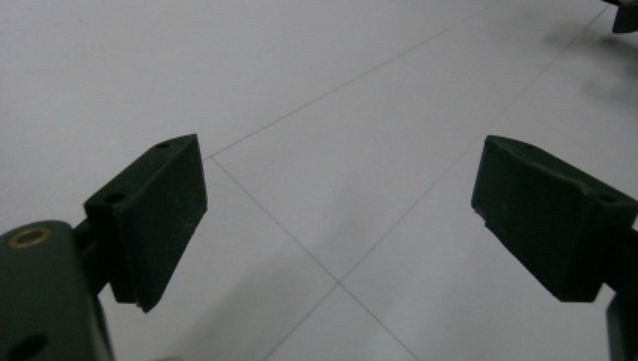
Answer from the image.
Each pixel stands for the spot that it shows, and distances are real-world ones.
distance from the point at 423,83 to the point at 20,63 is roughly 26.5 cm
Seen from the camera, the point at 459,331 lies at a depth of 13.4 cm.
The distance from the camera to the point at 44,118 is 17.2 cm.
Measured in 3D, the distance from the point at 44,118 to the point at 399,300 is 20.2 cm.
In the comparison between the point at 399,300 and the point at 20,63, the closer to the camera is the point at 399,300.
The z-distance from the camera to the point at 348,330 is 12.7 cm.
The estimated distance from the point at 459,331 to the point at 348,330 is 4.8 cm.
